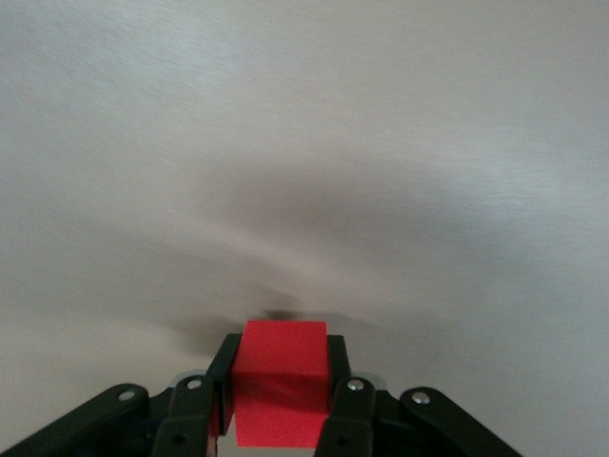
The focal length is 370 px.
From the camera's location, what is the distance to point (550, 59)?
0.15 meters

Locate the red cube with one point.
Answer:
(282, 396)

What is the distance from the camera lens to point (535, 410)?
0.20 m

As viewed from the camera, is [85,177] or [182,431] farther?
[85,177]

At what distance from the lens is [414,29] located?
14.4 cm

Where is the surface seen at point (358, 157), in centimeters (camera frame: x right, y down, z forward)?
(2.2, -3.2, 15.7)

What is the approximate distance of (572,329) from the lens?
183mm

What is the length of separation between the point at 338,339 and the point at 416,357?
0.05m

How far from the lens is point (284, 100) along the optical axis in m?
0.15

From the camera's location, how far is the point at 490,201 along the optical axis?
16.4 centimetres

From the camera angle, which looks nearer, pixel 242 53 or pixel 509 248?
pixel 242 53

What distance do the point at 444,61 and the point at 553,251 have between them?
0.10m

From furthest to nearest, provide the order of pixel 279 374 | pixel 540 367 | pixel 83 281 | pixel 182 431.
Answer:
pixel 540 367 > pixel 83 281 > pixel 279 374 > pixel 182 431

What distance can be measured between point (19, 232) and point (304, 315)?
0.13 m

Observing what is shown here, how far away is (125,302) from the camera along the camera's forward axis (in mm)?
170

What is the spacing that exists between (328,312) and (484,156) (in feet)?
0.32

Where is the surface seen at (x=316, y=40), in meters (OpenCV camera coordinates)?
(0.004, -0.075, 0.144)

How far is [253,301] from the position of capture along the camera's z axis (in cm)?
17.3
